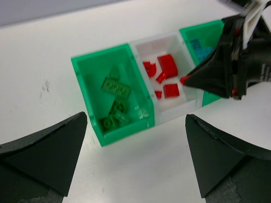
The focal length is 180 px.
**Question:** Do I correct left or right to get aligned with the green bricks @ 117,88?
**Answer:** left

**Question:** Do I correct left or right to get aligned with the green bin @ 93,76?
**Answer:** left

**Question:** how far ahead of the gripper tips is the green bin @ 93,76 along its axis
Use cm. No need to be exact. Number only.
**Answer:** 22

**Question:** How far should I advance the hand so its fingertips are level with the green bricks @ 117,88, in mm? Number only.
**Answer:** 193

